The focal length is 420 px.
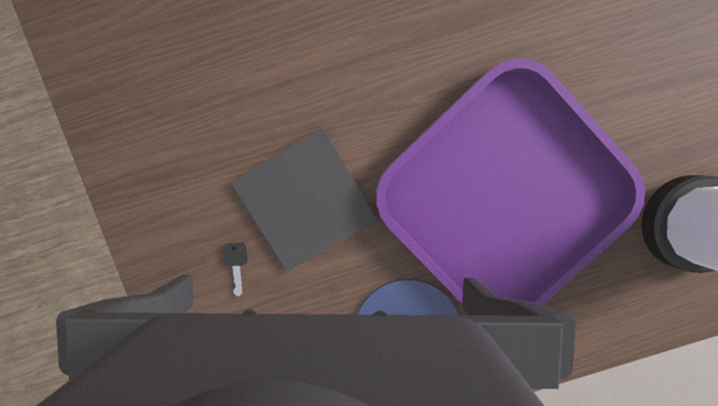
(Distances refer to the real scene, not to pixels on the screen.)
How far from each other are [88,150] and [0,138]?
3.715 ft

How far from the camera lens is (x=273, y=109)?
1.264ft

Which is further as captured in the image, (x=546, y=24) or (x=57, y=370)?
(x=57, y=370)

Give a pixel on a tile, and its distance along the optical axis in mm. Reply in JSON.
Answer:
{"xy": [304, 200], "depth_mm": 389}

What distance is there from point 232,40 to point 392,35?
144mm

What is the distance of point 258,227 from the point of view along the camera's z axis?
39.6 centimetres

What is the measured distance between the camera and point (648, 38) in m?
0.381

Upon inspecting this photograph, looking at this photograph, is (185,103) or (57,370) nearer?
(185,103)

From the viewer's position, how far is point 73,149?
387 millimetres

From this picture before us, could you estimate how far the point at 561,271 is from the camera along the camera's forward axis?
1.281 feet

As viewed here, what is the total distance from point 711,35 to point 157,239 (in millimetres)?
544

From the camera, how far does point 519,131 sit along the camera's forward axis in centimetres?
38.6

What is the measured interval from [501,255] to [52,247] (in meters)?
1.334

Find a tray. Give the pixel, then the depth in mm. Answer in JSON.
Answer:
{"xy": [510, 187], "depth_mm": 391}

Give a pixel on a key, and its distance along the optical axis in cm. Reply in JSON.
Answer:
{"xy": [235, 262], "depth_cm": 39.6}

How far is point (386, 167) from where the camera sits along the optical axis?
0.392 metres

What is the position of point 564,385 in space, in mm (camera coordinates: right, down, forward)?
(393, 349, 804)

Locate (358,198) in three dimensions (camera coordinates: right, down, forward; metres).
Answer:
(0.000, -0.004, 0.389)

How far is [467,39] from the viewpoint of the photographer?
38.0 cm
